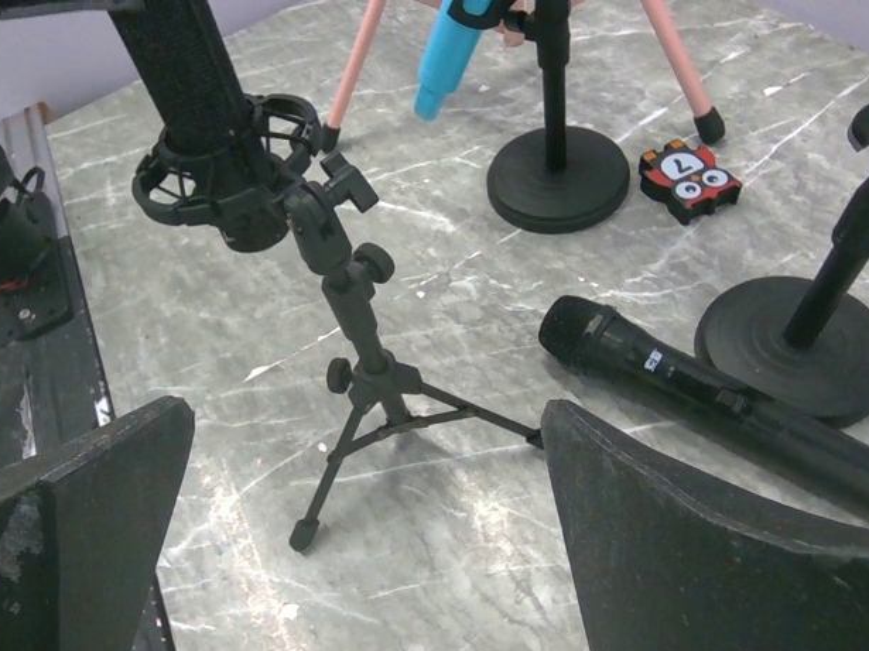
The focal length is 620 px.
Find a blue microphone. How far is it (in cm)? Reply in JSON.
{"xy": [451, 45], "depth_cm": 41.1}
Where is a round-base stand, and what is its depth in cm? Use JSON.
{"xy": [830, 380], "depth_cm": 36.2}
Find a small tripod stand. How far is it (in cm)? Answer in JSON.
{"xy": [380, 380], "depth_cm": 34.7}
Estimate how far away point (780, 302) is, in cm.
39.7
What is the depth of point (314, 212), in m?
0.26
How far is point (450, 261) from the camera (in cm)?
49.5
